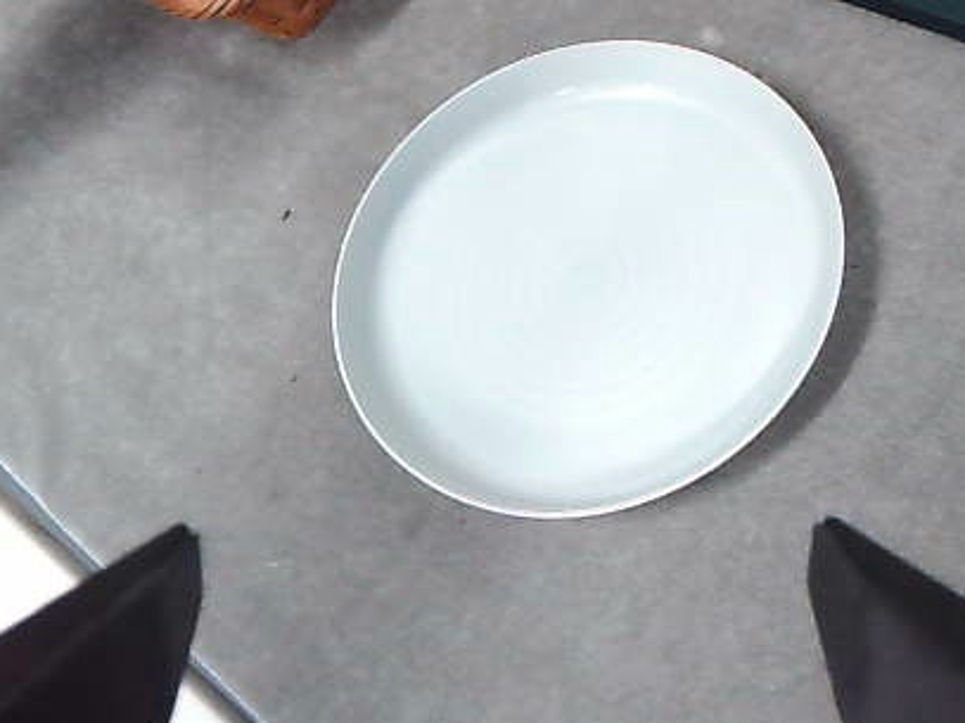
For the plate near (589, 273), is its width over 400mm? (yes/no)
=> no
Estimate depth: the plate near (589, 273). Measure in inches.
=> Depth: 15.3in.
